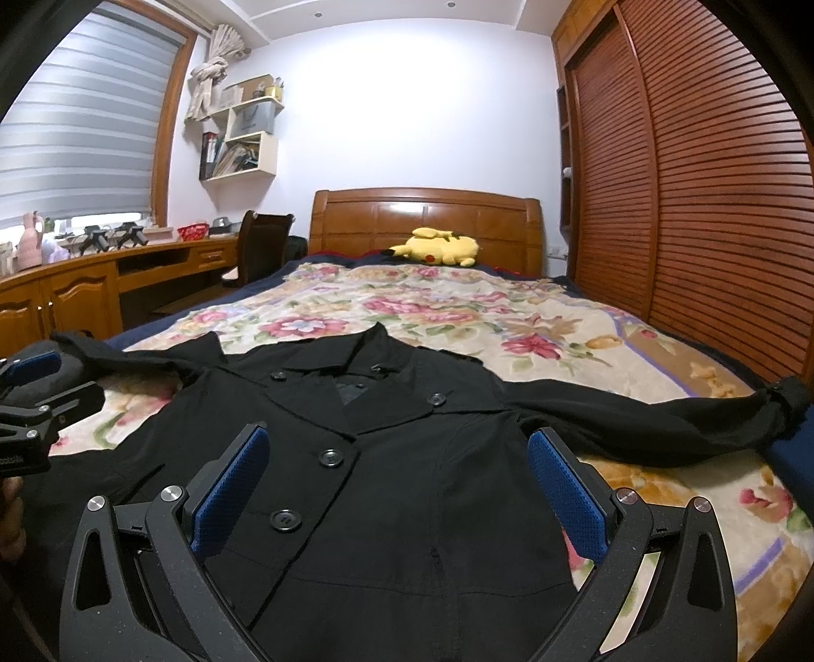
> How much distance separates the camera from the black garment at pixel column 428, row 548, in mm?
176 mm.
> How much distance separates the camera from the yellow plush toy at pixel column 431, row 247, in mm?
1636 mm.
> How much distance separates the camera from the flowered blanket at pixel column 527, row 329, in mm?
738 mm.
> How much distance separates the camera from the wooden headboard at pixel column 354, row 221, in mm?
1874 mm.
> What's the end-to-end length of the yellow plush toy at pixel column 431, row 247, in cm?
38.8 cm.
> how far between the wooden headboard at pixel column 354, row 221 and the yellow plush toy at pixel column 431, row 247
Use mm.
566 mm.
